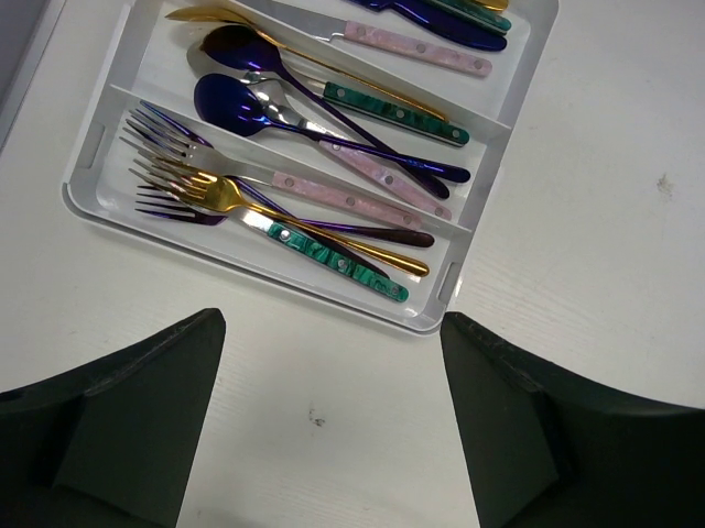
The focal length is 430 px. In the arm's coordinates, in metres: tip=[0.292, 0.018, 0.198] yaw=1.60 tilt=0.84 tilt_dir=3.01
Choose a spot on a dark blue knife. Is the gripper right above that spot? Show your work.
Dark blue knife: pixel (454, 26)
Where the gripper would land: (300, 280)
Offset right in the picture ~ 0.114 m
Offset up in the picture ~ 0.192 m
Picture right, in the arm's axes = (cos(yaw), sin(yaw)) = (cos(1.60), sin(1.60)) = (-0.029, 1.000)
Picture up, in the arm's axes = (-sin(yaw), cos(yaw)) = (-1.000, -0.029)
Move = offset right * picture right + offset up * picture up = 0.114 * (-0.029, 1.000) + 0.192 * (-1.000, -0.029) = (-0.195, 0.108) m
New position = tip + move = (0.292, 0.018) + (-0.195, 0.108) = (0.097, 0.126) m
Length of the move = sqrt((-0.195)**2 + 0.108**2) = 0.223 m
Lined up (within 0.02 m)? 0.223 >= 0.02, so no
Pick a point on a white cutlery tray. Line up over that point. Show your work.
White cutlery tray: pixel (145, 66)
Where the gripper would land: (300, 280)
Offset right in the picture ~ -0.107 m
Offset up in the picture ~ 0.150 m
Picture right, in the arm's axes = (cos(yaw), sin(yaw)) = (cos(1.60), sin(1.60)) = (-0.029, 1.000)
Picture up, in the arm's axes = (-sin(yaw), cos(yaw)) = (-1.000, -0.029)
Move = offset right * picture right + offset up * picture up = -0.107 * (-0.029, 1.000) + 0.150 * (-1.000, -0.029) = (-0.147, -0.111) m
New position = tip + move = (0.292, 0.018) + (-0.147, -0.111) = (0.145, -0.093) m
Length of the move = sqrt((-0.147)**2 + (-0.111)**2) = 0.184 m
Lined up before moving (within 0.02 m)? 0.184 >= 0.02, so no
